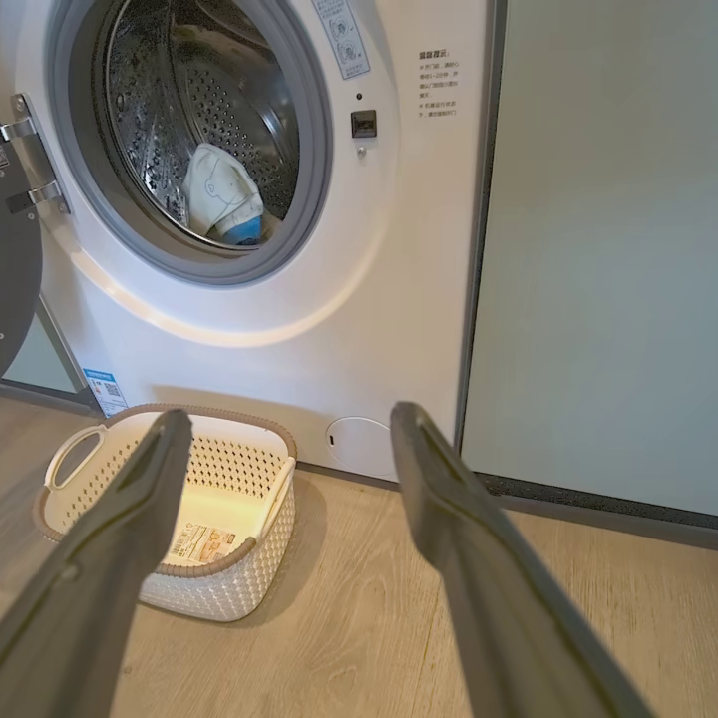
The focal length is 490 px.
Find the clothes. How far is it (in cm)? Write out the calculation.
Location: (224, 194)
Edges: (184, 190), (262, 199)
Apparent span = √((262 − 184)² + (199 − 190)²) = 79 px
Physical span ≈ 11.2 cm
Distance = focal length × physical span / apparent span = 490 × 11.2 / 79 = 69.5 cm
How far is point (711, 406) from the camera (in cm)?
44.4
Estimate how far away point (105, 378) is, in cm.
80.9
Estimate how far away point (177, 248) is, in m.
0.638
